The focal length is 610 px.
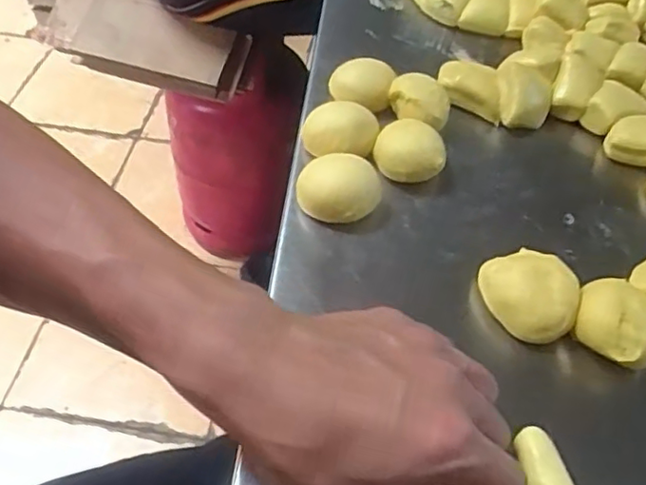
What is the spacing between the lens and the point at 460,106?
1.411 ft

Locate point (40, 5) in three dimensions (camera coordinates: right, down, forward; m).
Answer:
(-0.872, -0.731, 1.850)

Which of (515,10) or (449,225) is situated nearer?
(449,225)

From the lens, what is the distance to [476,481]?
21.9 cm

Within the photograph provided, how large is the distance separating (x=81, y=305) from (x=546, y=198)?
284mm

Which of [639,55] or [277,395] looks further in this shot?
[639,55]

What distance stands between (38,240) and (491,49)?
403mm

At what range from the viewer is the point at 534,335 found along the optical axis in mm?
307

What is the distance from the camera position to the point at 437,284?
0.342 metres

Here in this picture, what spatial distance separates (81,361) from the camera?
1205mm

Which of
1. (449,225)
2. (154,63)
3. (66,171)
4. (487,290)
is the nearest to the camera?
(66,171)

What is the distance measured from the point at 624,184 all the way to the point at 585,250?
6.9cm

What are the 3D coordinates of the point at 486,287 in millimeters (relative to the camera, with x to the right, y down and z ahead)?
(86, 24, 322)

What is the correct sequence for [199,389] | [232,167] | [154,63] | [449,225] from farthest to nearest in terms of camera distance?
1. [232,167]
2. [154,63]
3. [449,225]
4. [199,389]

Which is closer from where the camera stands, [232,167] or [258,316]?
[258,316]

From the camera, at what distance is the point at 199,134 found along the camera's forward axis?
1.211 metres

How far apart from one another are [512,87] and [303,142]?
14.8 cm

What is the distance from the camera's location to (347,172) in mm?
357

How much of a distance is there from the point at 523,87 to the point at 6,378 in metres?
1.154

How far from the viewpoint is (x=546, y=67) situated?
1.419 ft

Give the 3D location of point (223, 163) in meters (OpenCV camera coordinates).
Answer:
(-0.202, -0.161, 1.226)

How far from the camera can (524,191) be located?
1.275 ft

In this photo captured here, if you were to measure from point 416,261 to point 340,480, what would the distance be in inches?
6.35
